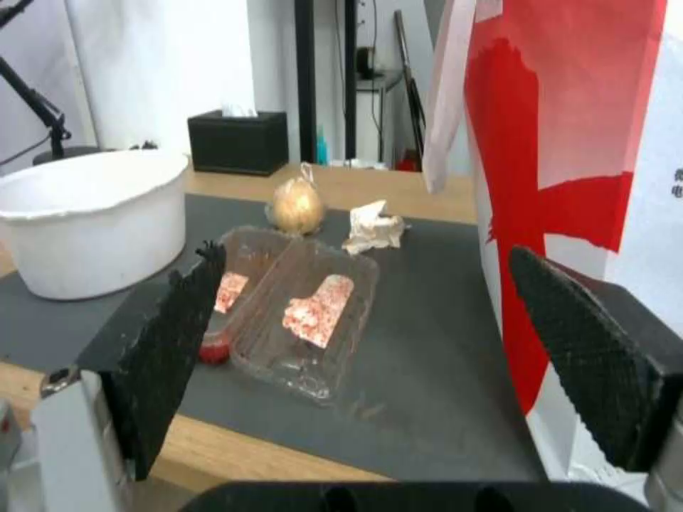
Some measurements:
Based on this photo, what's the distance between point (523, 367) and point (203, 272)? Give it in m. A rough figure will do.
0.23 m.

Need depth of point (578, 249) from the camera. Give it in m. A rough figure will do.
0.19 m.

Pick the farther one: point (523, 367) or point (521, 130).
Point (523, 367).

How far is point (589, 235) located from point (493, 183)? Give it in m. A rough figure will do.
0.07 m.

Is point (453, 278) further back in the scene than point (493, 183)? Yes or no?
Yes.

